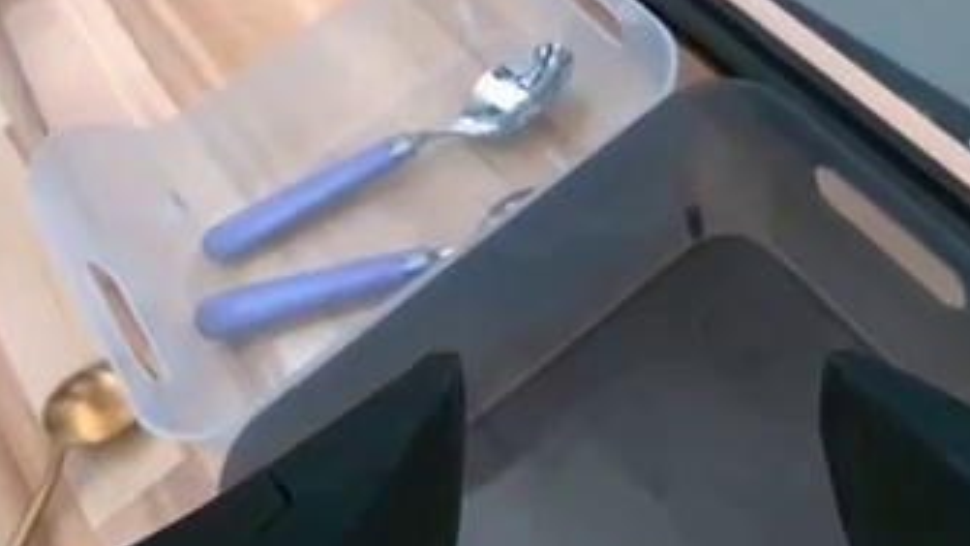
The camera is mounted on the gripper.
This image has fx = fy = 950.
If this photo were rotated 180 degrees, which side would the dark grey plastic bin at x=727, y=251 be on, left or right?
Left
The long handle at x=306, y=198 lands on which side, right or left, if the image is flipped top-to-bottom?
Left
